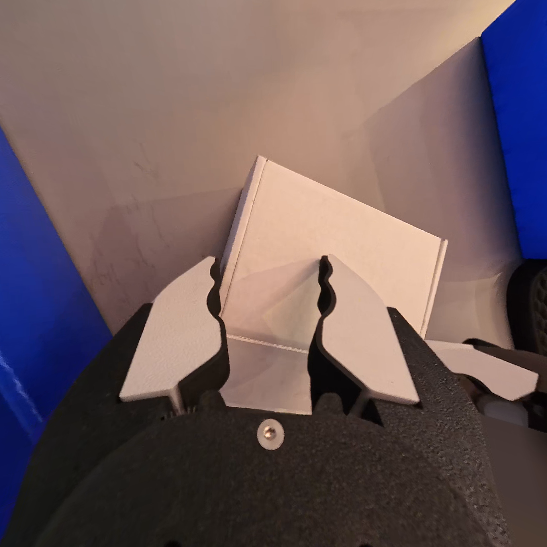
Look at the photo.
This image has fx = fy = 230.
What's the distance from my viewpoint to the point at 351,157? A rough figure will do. ~21 cm
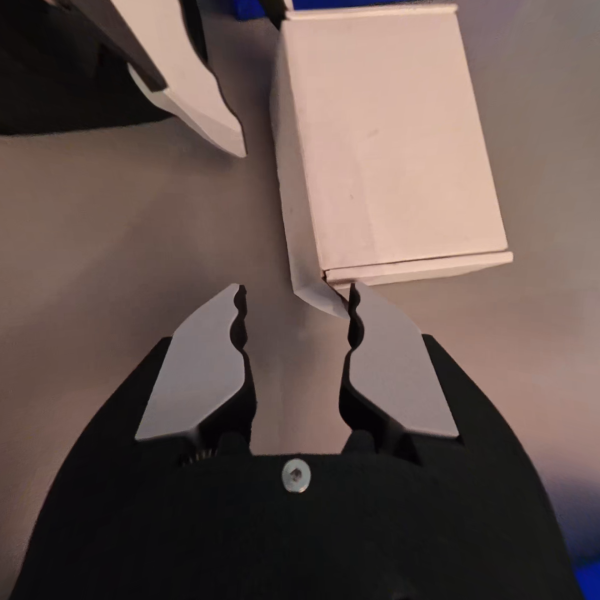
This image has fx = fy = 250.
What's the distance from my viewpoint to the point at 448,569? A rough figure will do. ~4 cm
